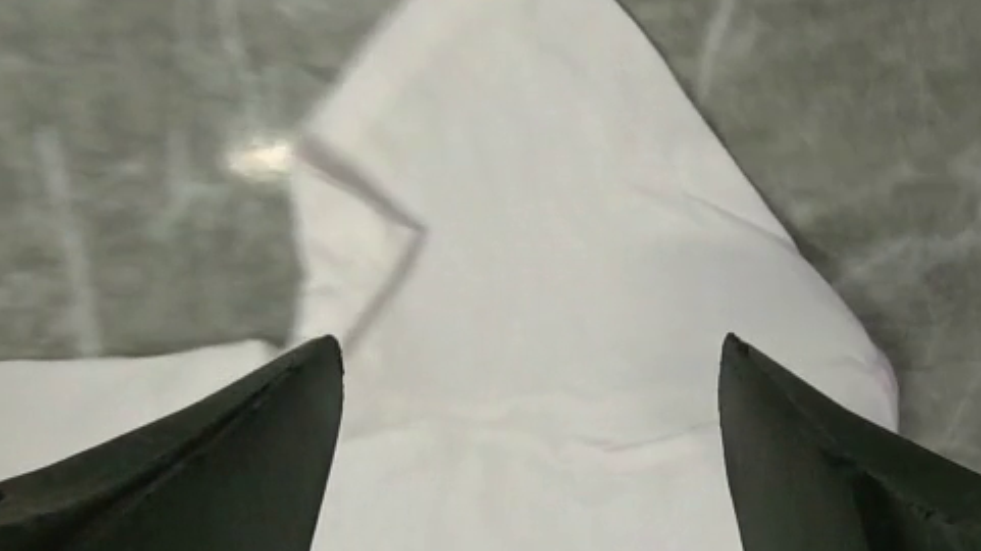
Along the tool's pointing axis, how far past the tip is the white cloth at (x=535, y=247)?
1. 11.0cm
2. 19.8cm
1
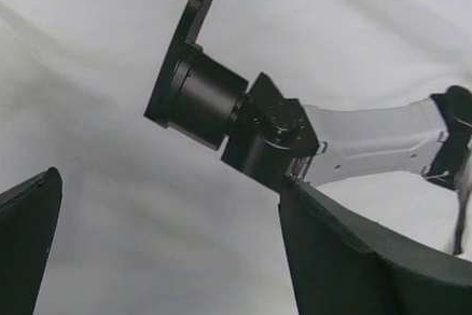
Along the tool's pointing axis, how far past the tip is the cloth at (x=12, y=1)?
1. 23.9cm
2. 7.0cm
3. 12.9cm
2
